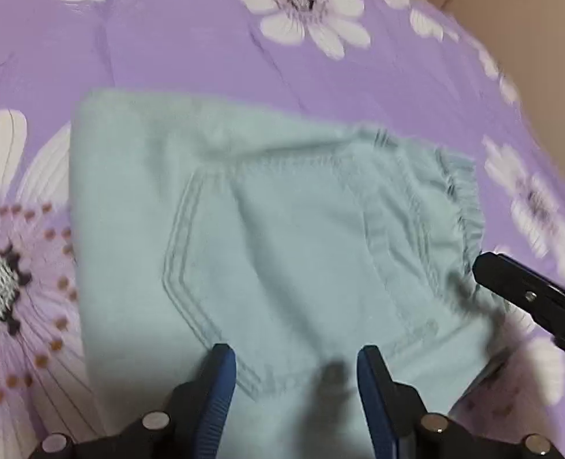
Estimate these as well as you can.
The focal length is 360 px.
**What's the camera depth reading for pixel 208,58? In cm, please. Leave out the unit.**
27.8

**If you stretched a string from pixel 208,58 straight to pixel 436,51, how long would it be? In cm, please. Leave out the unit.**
43.6

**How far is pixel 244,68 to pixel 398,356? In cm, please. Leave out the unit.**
26.0

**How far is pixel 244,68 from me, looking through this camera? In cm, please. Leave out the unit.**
28.8

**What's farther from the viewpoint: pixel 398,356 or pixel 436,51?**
pixel 436,51

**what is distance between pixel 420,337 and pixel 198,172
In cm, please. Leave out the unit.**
12.2

